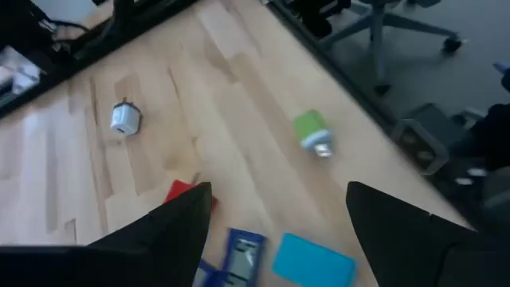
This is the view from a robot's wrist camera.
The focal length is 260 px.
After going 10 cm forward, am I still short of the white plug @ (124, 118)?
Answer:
Yes
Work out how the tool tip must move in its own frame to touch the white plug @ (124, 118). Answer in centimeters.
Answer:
The hand-frame displacement from the fingertips to the white plug @ (124, 118) is 18.4 cm left, 2.5 cm down and 23.0 cm forward.
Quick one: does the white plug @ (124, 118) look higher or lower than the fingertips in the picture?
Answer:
The white plug @ (124, 118) is higher in the picture.
